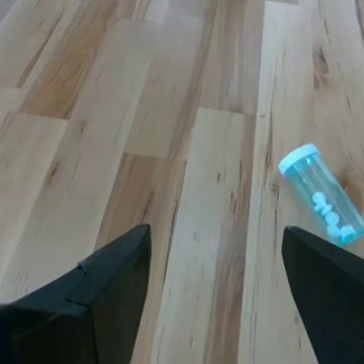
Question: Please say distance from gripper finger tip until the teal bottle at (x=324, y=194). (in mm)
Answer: 116 mm

